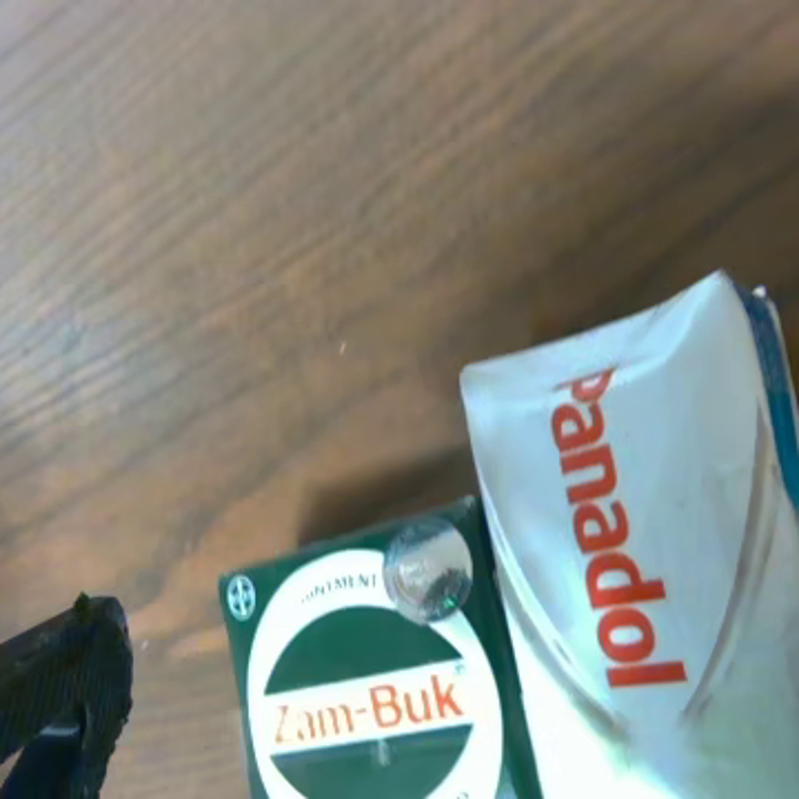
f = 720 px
Query: Please report the distance between the fingertips and the green pack. Tell me briefly.
Result: Estimated at 2.8 cm.
